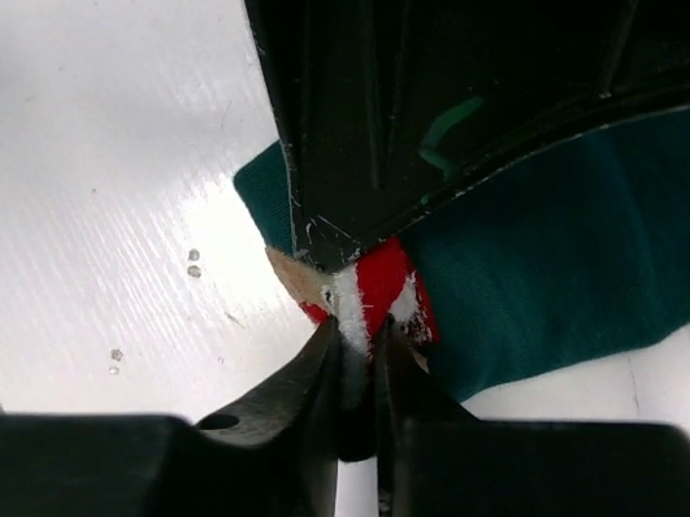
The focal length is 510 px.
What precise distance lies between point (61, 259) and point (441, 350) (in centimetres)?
12.9

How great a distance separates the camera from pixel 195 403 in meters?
0.170

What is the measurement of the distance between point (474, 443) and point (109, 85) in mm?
179

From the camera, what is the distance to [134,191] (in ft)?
0.566

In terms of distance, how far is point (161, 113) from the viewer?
0.562ft

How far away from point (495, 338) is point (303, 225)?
0.066 metres

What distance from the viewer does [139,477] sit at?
34mm

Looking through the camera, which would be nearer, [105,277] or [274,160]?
[274,160]

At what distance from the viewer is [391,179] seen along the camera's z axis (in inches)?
4.27

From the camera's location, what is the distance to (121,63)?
0.568 feet

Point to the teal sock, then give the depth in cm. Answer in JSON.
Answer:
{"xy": [577, 243], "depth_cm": 14.5}

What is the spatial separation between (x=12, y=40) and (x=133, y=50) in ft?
0.139

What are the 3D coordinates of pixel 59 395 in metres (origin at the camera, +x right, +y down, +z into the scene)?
(-0.096, 0.046, 0.176)

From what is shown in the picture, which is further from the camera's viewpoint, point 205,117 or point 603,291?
point 205,117

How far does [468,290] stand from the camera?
149 millimetres

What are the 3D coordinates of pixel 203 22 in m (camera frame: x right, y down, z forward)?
(-0.046, -0.076, 0.169)

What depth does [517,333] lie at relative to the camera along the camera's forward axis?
0.484ft
